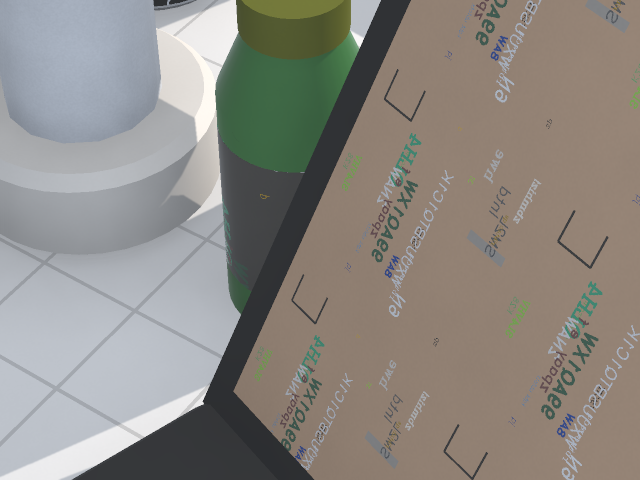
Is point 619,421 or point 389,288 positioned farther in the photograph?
point 389,288

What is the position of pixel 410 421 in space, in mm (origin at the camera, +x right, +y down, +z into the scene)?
(22, 45, 372)

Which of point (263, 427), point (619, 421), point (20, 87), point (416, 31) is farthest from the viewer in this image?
point (20, 87)

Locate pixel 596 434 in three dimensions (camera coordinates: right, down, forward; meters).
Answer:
(0.061, 0.043, 0.334)

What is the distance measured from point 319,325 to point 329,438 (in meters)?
0.03

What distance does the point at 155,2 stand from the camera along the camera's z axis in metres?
0.56

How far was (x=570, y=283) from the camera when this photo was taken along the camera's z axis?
0.34m

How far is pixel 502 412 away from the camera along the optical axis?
35.2 centimetres

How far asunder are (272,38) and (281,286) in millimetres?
65

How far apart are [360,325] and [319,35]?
0.245ft

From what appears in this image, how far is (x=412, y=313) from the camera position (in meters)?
0.37

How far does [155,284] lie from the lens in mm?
473

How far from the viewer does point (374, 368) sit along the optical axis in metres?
0.38

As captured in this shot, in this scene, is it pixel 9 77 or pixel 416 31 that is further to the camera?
pixel 9 77

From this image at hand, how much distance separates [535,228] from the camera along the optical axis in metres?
0.34

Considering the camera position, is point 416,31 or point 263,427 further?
point 263,427

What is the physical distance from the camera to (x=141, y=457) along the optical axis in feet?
1.35

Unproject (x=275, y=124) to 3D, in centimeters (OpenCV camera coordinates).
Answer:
(-1.2, -3.0, 40.0)

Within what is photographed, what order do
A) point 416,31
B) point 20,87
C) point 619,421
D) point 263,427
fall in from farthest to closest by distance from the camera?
point 20,87, point 263,427, point 416,31, point 619,421

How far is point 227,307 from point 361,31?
0.471ft

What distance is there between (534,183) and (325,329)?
77mm

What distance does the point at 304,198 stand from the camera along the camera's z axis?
15.55 inches

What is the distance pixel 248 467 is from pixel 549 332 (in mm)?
107
